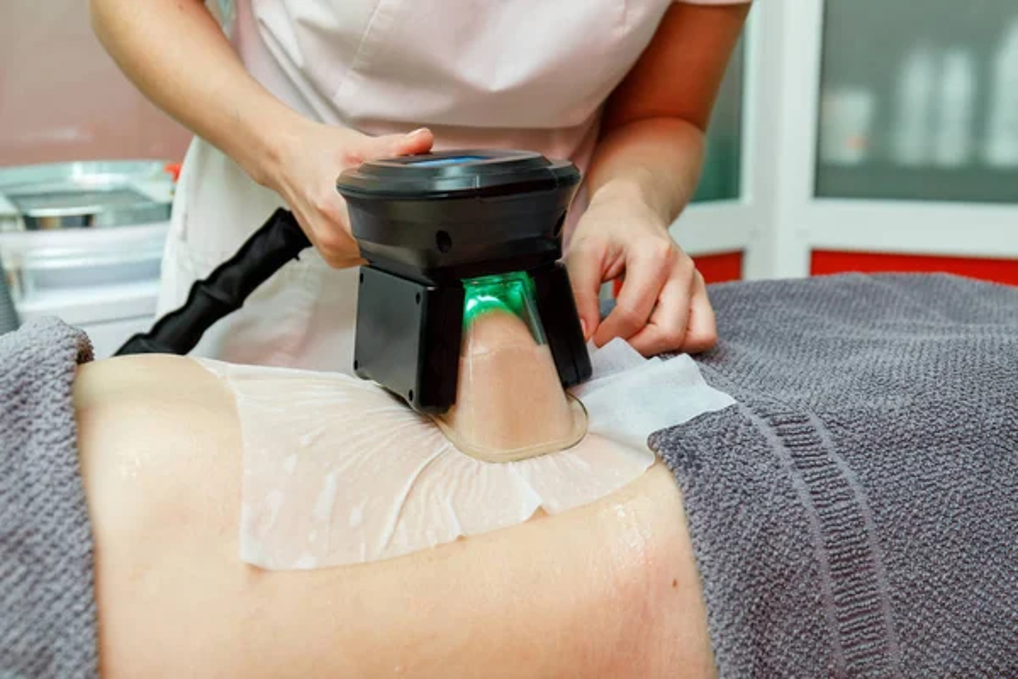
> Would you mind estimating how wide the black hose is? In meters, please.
Around 0.04 meters
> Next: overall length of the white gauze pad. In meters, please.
Around 0.37 meters
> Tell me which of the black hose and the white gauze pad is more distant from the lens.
The black hose
